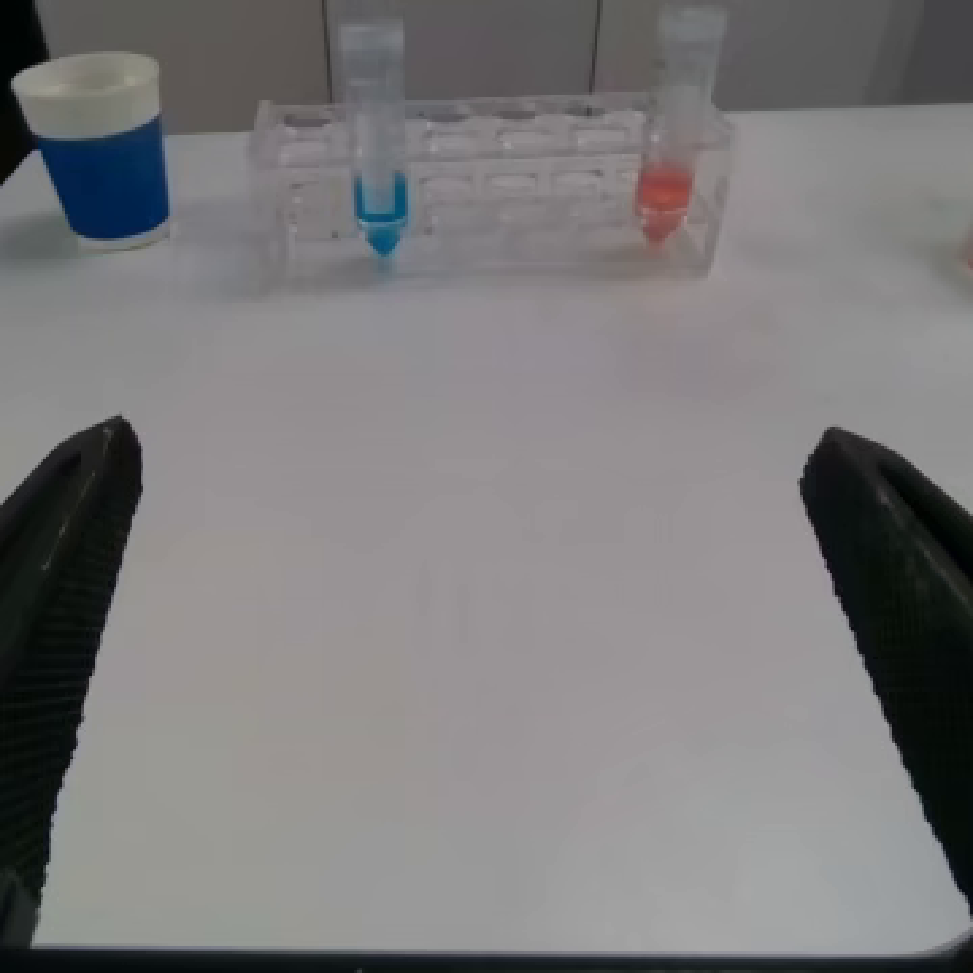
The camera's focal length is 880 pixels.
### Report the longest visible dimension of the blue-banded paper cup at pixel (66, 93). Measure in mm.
107 millimetres

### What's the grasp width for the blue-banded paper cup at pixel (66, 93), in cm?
6.3 centimetres

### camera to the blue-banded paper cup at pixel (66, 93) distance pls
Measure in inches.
17.3 inches

